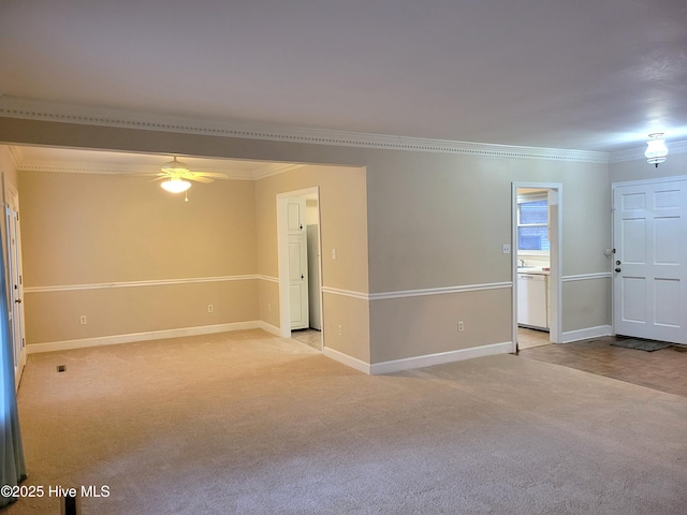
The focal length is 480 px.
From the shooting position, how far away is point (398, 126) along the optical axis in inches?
177

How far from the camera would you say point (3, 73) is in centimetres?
284

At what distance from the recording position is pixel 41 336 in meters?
6.35

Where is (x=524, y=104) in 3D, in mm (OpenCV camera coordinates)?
(1414, -1196, 3787)

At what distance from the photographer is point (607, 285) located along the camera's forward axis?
672 centimetres

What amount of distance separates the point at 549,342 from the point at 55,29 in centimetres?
616

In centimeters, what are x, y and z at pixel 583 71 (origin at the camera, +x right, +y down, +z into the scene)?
(149, -116, 301)

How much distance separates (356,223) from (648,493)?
11.1 ft

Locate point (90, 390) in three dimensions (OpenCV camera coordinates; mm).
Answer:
(-2481, 1301, 4754)

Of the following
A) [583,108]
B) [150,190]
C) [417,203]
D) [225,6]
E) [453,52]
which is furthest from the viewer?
[150,190]

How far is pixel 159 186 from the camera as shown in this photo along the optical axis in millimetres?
7066

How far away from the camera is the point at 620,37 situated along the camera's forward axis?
2469 millimetres

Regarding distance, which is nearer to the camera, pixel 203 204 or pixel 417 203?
pixel 417 203

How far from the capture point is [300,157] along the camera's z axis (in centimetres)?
459

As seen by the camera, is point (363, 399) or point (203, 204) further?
point (203, 204)

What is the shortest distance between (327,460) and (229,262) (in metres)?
4.96

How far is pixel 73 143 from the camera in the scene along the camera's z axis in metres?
3.65

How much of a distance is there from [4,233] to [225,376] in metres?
2.45

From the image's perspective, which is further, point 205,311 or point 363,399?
point 205,311

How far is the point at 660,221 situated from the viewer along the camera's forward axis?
239 inches

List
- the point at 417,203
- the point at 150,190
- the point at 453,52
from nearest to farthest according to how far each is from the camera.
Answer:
the point at 453,52
the point at 417,203
the point at 150,190

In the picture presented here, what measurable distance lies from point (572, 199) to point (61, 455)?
6.18 m

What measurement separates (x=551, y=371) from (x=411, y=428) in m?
2.14
